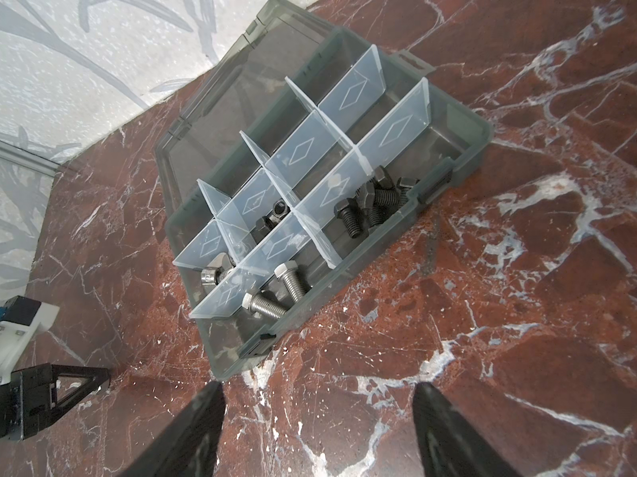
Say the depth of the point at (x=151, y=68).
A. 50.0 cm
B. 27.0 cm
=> A.
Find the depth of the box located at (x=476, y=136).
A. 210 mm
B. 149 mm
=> A.
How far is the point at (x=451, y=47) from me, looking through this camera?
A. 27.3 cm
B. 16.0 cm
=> A.
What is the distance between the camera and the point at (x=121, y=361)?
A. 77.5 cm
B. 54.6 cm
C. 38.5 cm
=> C.
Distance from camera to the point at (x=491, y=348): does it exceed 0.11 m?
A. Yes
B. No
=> A.
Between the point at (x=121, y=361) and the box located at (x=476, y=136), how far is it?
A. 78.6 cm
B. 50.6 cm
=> B.
